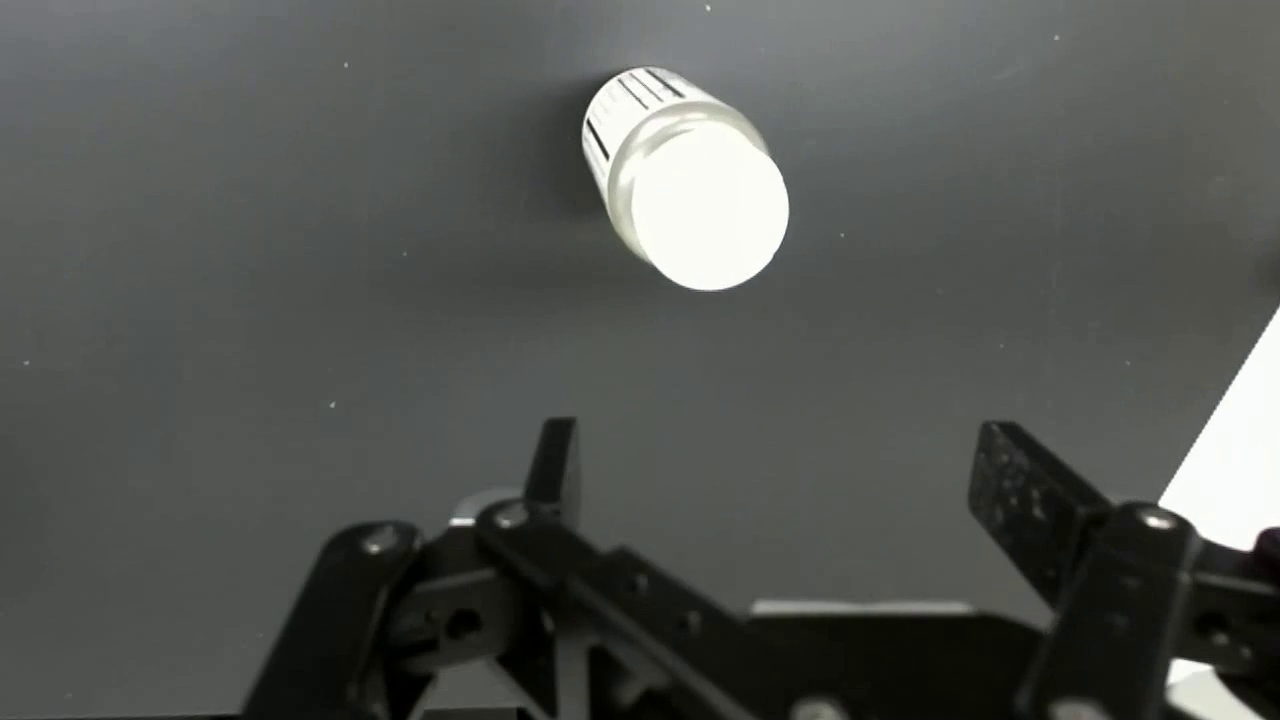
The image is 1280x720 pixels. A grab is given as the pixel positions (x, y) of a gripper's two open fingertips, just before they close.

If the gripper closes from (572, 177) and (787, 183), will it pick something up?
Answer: Yes

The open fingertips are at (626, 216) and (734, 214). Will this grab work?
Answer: No

